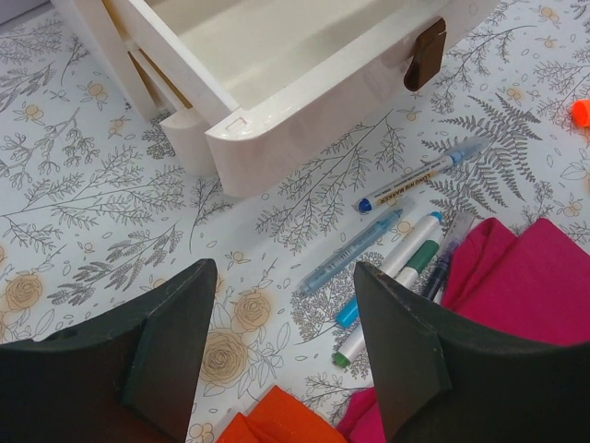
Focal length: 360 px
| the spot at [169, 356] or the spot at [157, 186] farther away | spot at [157, 186] |
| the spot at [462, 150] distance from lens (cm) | 31 |
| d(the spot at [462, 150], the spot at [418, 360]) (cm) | 28 |
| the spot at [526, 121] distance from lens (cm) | 34 |
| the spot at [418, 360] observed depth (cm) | 8 |
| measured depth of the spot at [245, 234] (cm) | 30 |
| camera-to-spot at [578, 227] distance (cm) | 31 |
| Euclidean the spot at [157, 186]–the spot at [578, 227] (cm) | 36 |
